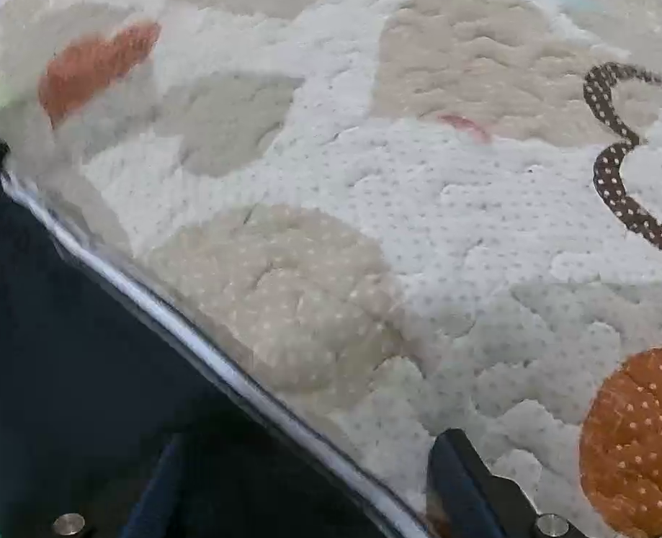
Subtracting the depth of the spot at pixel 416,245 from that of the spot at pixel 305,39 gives 59 mm.
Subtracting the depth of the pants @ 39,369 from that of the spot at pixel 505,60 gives 46 mm.
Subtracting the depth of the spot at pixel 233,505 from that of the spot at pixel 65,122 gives 89 mm.
